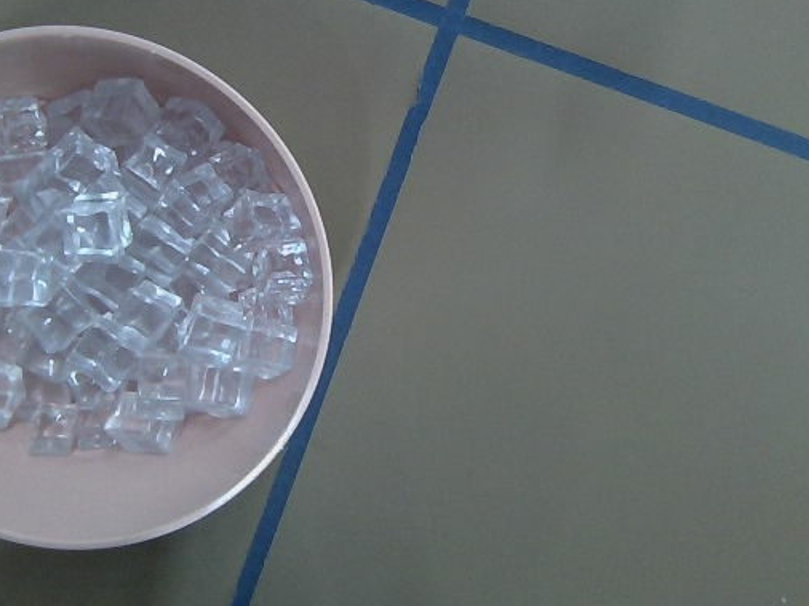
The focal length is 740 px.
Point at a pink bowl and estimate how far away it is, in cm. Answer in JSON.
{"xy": [90, 498], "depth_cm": 31.9}
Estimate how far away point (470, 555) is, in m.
0.39
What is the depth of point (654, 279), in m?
0.38
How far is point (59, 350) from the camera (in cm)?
32.5
